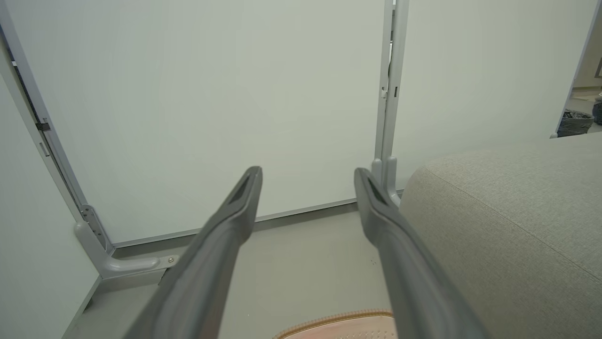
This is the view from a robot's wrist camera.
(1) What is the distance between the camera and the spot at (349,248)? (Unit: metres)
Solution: 0.778 metres
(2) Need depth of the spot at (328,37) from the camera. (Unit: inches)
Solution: 26.3 inches
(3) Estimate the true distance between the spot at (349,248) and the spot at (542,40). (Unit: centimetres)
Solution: 110.6 centimetres
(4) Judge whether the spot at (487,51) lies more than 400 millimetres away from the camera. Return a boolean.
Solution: True
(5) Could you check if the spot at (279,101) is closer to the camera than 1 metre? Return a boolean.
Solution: True
